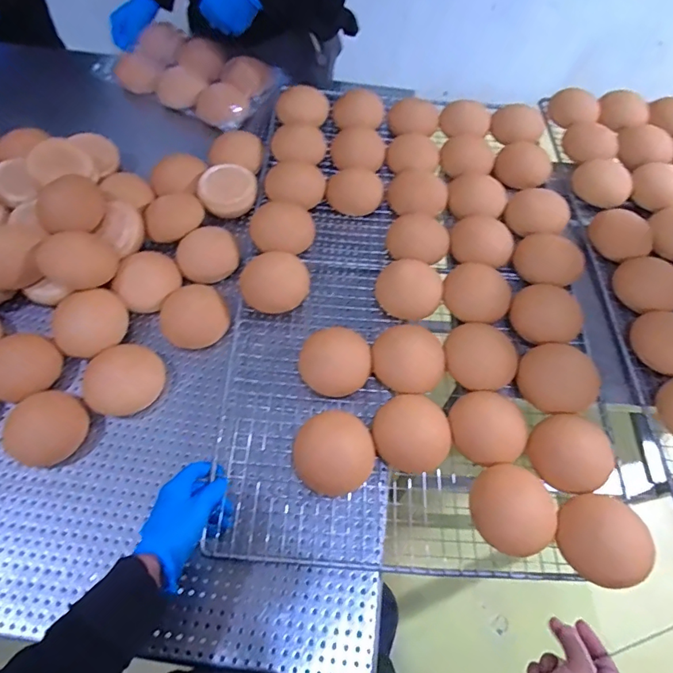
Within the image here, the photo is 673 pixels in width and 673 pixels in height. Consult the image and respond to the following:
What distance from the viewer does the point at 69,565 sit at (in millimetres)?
539

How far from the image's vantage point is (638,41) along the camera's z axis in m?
2.014

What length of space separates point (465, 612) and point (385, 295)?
1005 millimetres

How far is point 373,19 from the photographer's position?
1746 mm

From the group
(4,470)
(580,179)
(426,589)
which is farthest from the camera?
(426,589)

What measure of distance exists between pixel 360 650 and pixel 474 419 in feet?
0.980

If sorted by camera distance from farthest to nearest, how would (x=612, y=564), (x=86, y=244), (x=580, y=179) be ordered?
(x=580, y=179) > (x=86, y=244) > (x=612, y=564)

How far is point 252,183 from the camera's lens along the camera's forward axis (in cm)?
78.8

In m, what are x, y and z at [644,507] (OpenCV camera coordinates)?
(0.971, 0.538, 1.442)

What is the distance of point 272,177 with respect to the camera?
818 millimetres

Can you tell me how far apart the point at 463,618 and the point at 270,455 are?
37.88 inches

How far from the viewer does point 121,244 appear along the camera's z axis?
2.330ft

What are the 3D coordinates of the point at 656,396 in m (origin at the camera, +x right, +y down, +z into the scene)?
(0.457, 0.086, 0.654)

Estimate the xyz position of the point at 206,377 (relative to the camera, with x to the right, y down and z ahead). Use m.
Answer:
(-0.189, 0.060, 0.662)

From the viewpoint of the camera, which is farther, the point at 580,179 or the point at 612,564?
the point at 580,179

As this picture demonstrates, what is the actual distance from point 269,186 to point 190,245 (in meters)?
0.192

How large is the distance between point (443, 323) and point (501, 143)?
43.2 centimetres

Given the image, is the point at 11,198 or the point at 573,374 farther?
the point at 11,198

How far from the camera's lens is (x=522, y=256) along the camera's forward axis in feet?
2.463

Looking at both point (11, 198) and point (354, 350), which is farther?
point (11, 198)

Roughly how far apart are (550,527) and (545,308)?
30.4 cm

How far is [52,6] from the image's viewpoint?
1.098 metres

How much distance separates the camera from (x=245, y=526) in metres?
0.555
